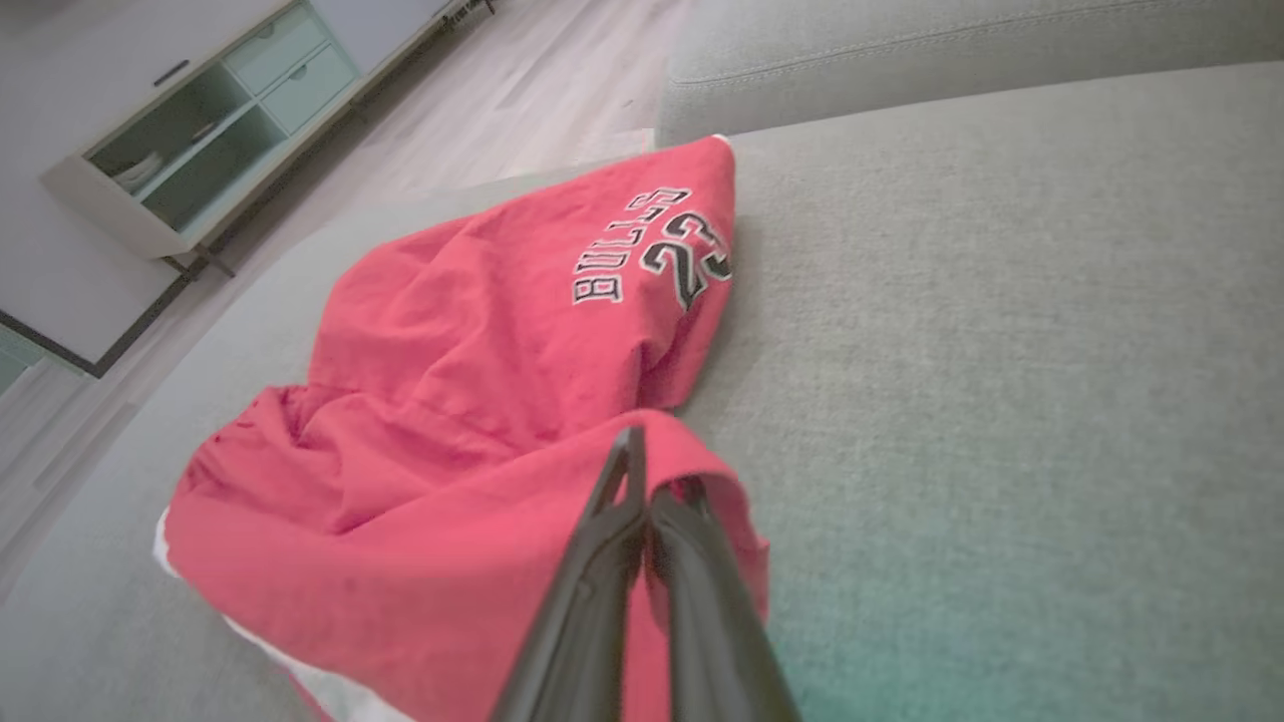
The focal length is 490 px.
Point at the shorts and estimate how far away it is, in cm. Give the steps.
Position in the image: (471, 401)
Edges: (175, 573), (693, 387)
Span in pixels = √((693 - 175)² + (573 - 387)²) = 550 px
Actual span ≈ 20.1 cm
Distance = focal length × actual span / span in pixels = 490 × 20.1 / 550 = 17.9 cm
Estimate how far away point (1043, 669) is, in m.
0.108
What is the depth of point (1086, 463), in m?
0.126
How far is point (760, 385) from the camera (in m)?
0.175
